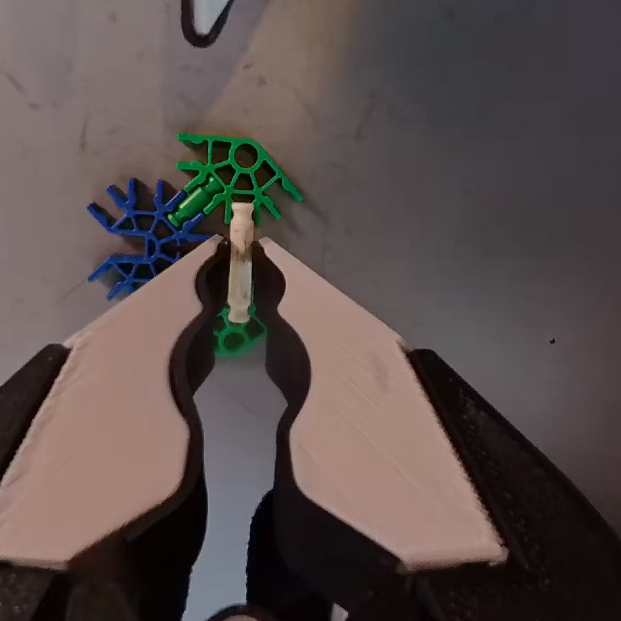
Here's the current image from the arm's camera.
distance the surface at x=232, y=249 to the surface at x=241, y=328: 2.9 cm.
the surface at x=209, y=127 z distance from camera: 14.8 cm.
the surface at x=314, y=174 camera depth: 15.6 cm.
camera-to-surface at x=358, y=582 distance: 7.0 cm.
